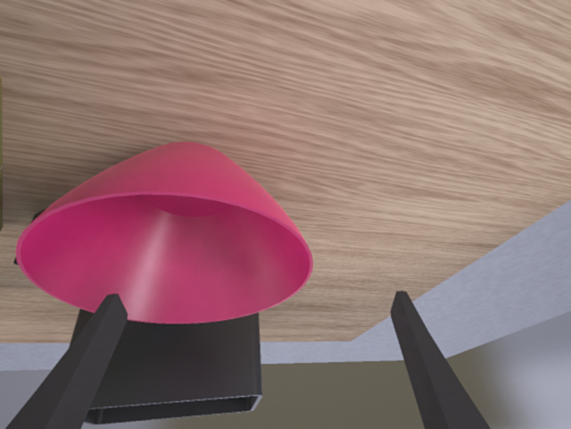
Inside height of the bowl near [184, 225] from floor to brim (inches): 2.5 in
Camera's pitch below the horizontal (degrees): 36°
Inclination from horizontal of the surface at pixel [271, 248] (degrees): 61°
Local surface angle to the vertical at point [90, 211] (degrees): 30°
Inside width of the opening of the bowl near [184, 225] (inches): 5.2 in
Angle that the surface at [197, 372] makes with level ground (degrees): 90°
